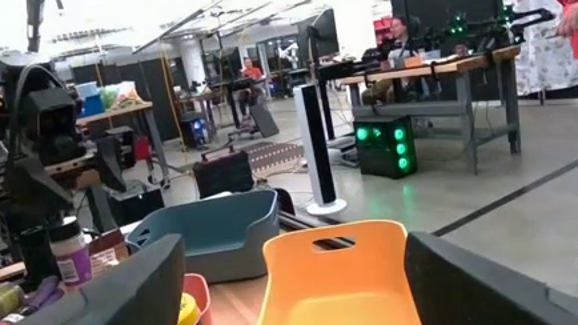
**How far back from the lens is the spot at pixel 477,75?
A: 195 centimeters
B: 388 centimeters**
B

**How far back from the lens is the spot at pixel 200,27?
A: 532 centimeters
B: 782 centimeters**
A

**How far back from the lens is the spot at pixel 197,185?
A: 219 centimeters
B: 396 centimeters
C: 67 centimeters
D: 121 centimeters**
B

